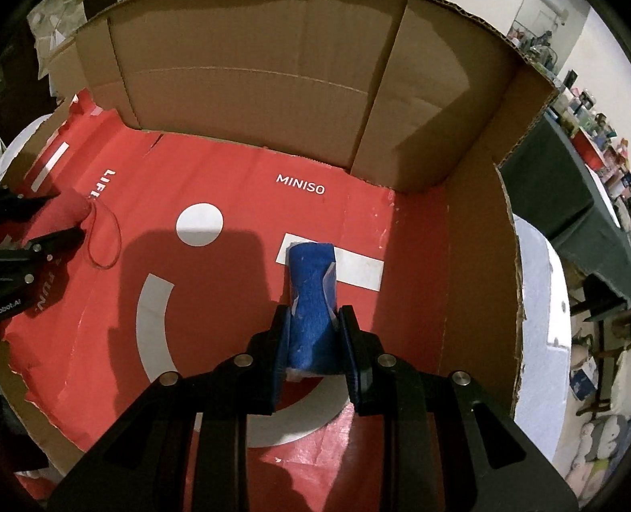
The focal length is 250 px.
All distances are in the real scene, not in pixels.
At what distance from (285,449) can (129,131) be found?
11.58 inches

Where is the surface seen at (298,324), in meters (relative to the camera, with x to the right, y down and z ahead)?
(-0.007, 0.030, 0.106)

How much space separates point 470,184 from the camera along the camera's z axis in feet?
0.39

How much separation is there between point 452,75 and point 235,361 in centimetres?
16.0

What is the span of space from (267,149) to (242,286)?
107 mm

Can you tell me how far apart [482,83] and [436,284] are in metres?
0.12

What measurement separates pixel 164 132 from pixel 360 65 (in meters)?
0.18

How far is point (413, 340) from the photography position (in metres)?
0.12

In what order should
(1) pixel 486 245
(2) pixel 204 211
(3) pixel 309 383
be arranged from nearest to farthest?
(1) pixel 486 245
(3) pixel 309 383
(2) pixel 204 211

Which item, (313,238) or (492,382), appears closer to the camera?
(492,382)

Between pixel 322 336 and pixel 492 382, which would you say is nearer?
pixel 492 382

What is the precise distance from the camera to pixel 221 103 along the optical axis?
14.4 cm

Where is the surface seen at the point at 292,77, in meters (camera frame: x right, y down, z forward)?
(-0.013, -0.106, 0.119)

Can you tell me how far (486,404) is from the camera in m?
0.05

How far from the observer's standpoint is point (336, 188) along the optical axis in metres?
0.17

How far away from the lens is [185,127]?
170 millimetres

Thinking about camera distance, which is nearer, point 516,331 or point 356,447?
point 516,331

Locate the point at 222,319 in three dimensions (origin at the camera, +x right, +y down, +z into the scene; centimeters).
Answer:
(-5.0, 3.5, 12.5)

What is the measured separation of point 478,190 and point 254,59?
0.494 feet

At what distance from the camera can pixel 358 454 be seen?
3.97 inches

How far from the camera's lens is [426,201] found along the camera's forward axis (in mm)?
163

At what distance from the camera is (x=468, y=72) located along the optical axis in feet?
0.27

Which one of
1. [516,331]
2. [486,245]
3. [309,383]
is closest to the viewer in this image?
[516,331]
